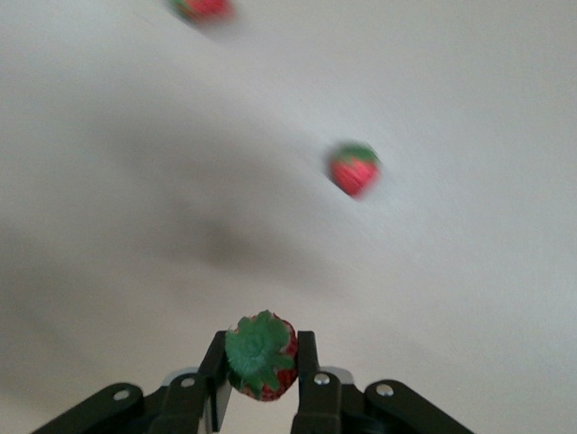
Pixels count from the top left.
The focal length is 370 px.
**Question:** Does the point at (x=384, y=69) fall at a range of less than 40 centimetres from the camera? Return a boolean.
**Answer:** True

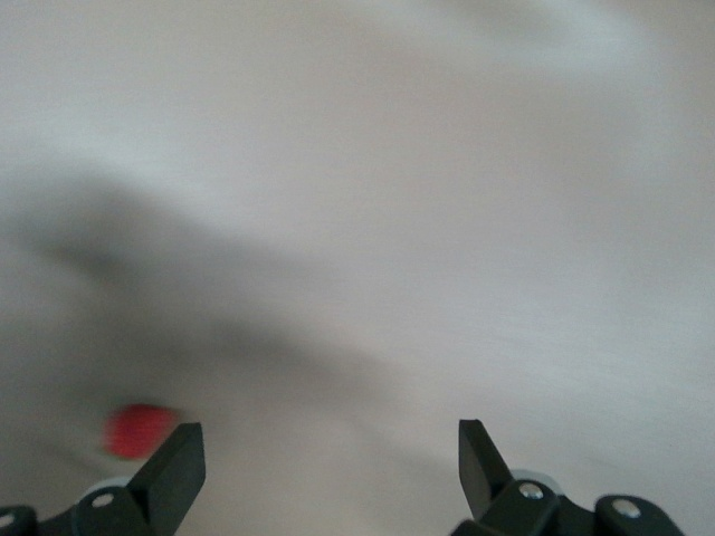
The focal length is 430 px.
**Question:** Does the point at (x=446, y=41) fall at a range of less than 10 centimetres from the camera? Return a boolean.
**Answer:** False

